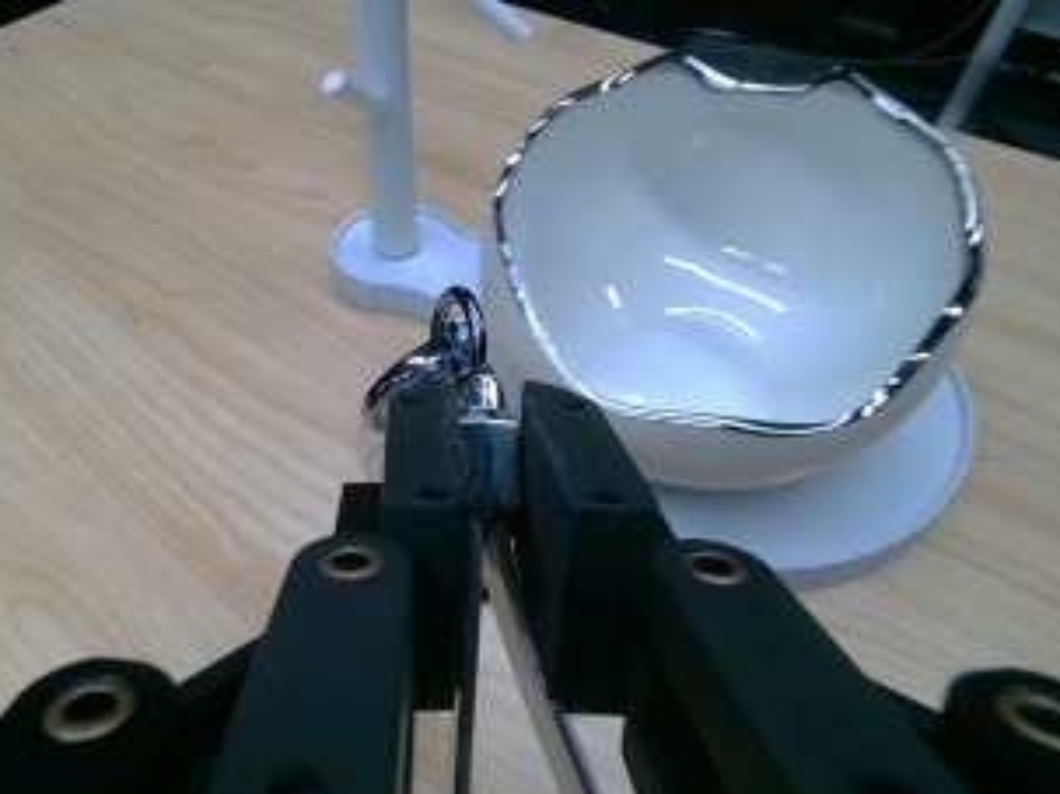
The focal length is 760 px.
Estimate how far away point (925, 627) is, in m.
0.23
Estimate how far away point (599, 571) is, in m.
0.08
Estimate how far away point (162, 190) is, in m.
0.40
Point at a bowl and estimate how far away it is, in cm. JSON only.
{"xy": [732, 260], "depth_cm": 26.8}
